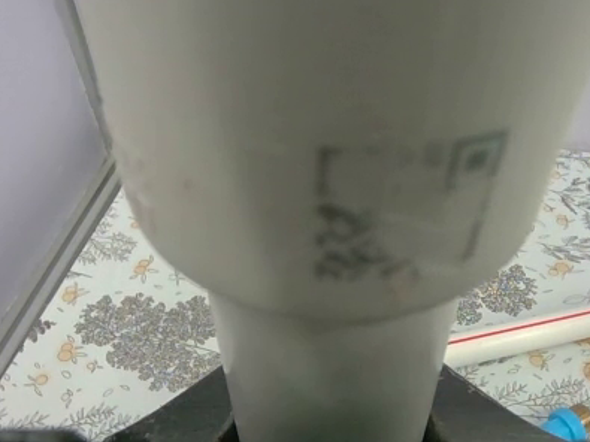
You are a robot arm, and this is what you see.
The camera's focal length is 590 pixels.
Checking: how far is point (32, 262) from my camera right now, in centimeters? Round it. 58 centimeters.
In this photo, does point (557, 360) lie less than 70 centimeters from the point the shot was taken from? Yep.
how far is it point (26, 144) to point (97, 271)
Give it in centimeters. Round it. 14 centimeters.
